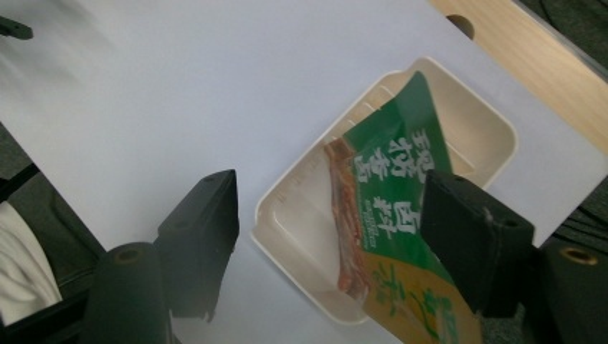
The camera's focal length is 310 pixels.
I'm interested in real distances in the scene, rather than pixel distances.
Any idea how far the spot at pixel column 250, row 79 is from the spot at pixel column 296, row 119? Roughly is fine.

8 centimetres

The spot at pixel column 286, row 194 from the spot at pixel column 585, row 209, distance? Roughly is fine.

116 centimetres

Distance, the spot at pixel column 240, row 27 to the spot at pixel column 339, row 56? Roughly is fine.

13 centimetres

